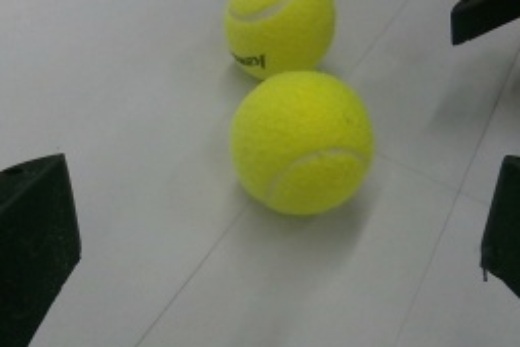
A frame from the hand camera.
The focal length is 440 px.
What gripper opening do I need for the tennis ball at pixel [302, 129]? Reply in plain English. For the tennis ball at pixel [302, 129], the width is 2.4 inches.
